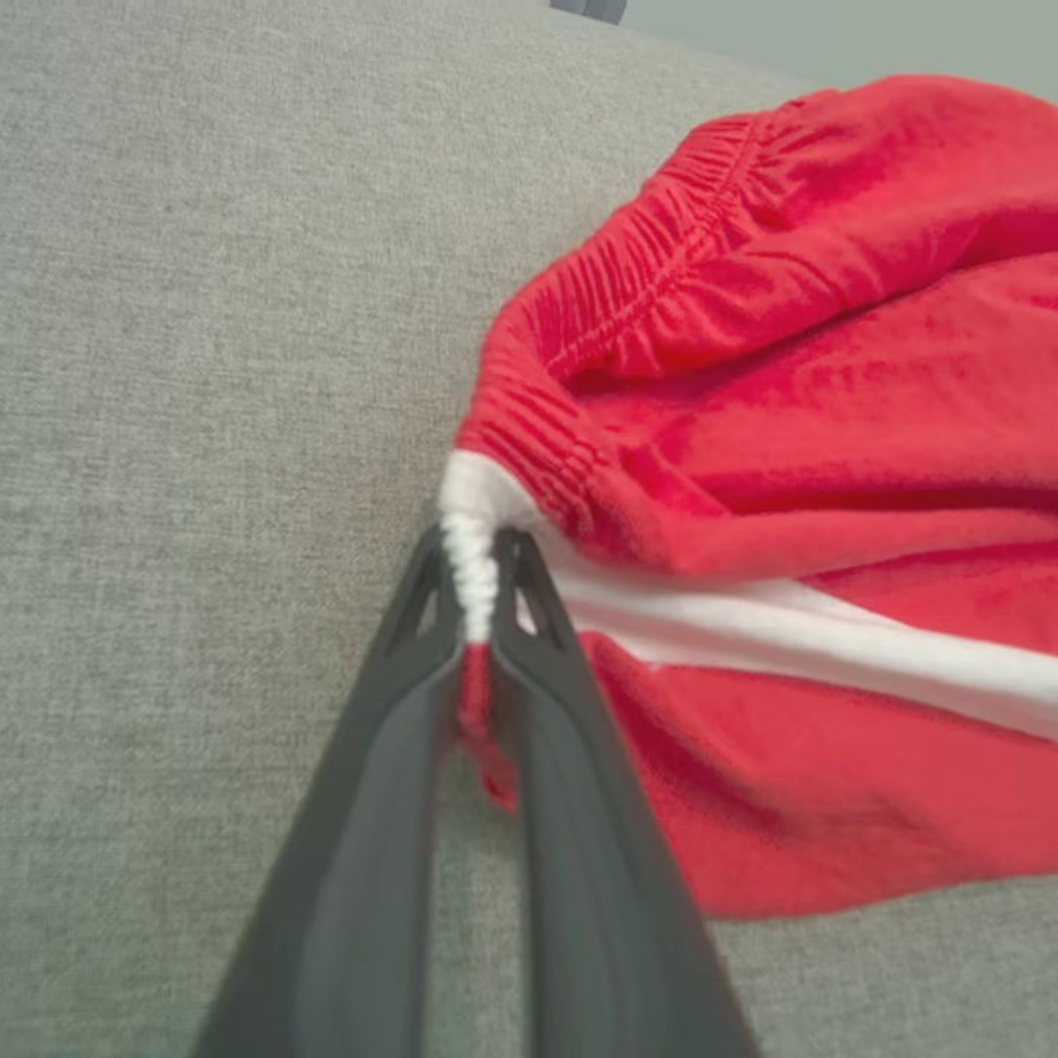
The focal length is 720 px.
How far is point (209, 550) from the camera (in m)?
0.128
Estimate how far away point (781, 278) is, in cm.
14.8
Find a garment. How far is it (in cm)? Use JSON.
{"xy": [914, 438], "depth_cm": 13.9}
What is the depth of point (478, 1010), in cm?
10.7
